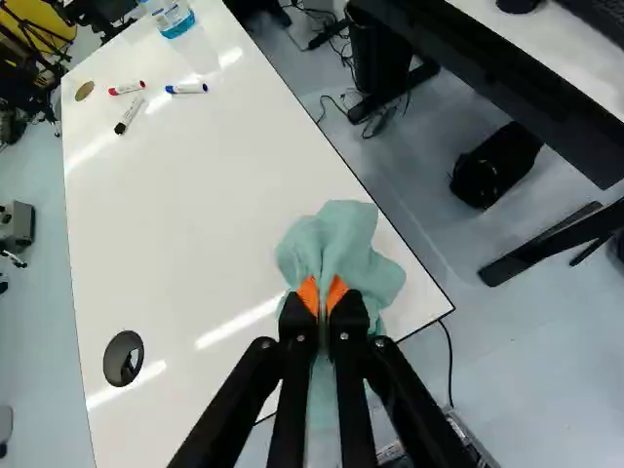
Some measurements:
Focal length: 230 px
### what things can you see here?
cloth, gripper, markers, white table, clear container with blue liquid, cables

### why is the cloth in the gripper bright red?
it isn't red, the cloth is a pale green-teal colour.

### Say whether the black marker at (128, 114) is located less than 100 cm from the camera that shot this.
yep

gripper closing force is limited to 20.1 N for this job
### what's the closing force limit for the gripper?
the closing force limit is 20.1 N.

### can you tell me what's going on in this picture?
a black gripper with orange tips is holding a pale green cloth over the edge of a white table, with a few markers at the far end.

